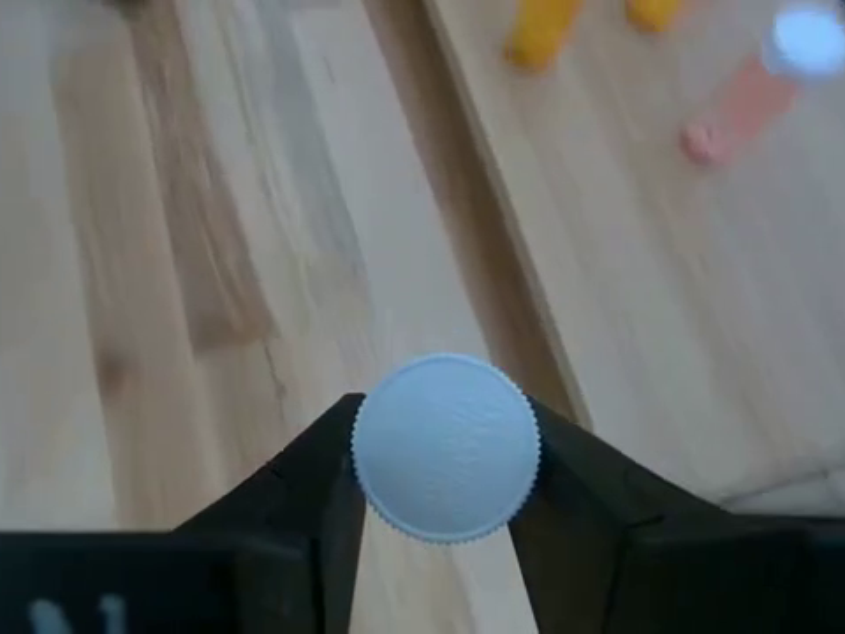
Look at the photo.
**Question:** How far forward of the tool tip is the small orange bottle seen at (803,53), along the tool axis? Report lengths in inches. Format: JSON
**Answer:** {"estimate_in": 4.7}

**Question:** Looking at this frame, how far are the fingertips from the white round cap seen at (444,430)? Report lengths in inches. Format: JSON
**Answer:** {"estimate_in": 1.2}

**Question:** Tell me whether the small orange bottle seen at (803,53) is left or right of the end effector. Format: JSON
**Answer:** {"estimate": "right"}

